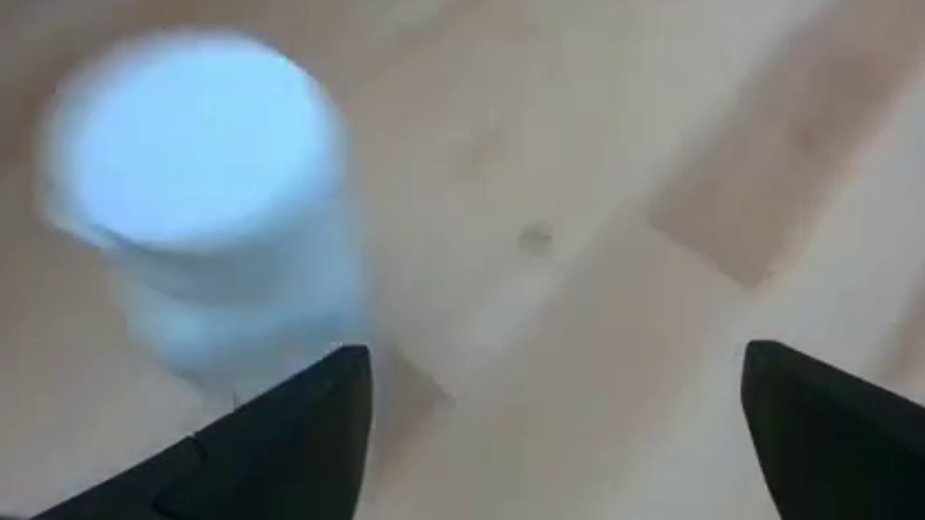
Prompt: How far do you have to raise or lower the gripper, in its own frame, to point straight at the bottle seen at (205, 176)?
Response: 3.0 cm up

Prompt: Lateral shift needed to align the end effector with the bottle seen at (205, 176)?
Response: 5.2 cm left

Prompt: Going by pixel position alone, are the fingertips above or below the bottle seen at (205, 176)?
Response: below

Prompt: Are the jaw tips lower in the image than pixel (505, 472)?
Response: no

